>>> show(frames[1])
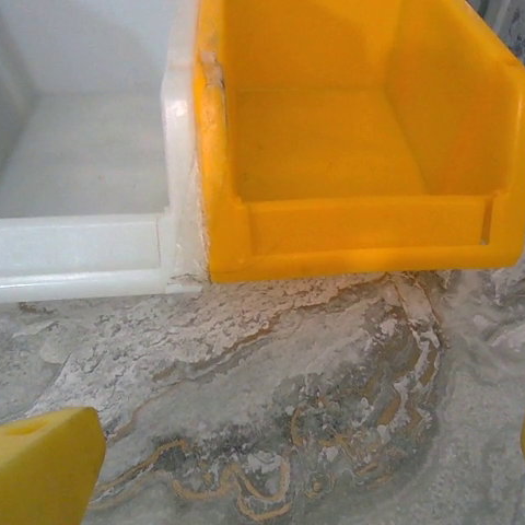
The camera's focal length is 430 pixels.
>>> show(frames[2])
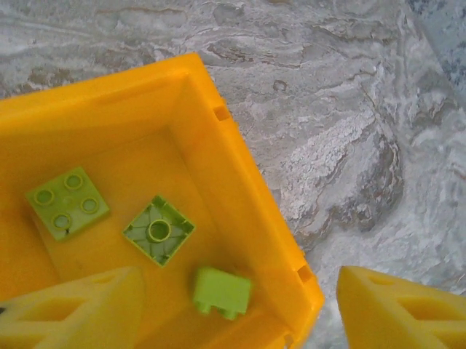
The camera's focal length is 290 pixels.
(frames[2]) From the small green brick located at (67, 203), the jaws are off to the right as seen in the photo.
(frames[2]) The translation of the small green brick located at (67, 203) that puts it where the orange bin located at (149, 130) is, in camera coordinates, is 38 millimeters to the right, 45 millimeters up and 28 millimeters forward.
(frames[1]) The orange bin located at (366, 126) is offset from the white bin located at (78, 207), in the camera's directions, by 149 millimeters to the right, 55 millimeters up and 48 millimeters forward.
